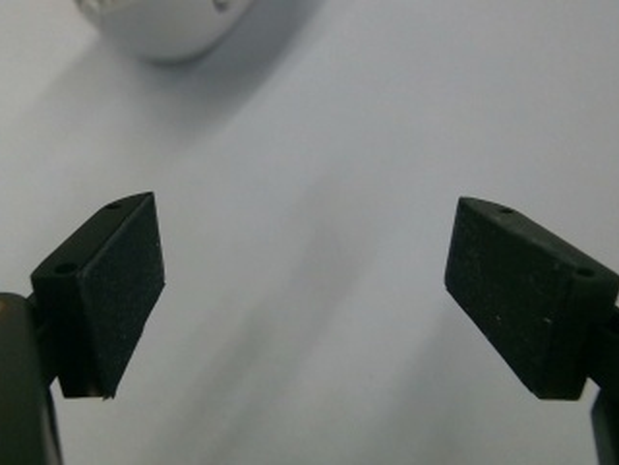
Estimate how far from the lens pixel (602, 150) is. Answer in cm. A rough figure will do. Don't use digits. Twenty centimetres.
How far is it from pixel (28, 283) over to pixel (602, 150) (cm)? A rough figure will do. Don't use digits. Twenty-six centimetres.
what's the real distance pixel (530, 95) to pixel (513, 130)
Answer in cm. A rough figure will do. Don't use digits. Two centimetres.
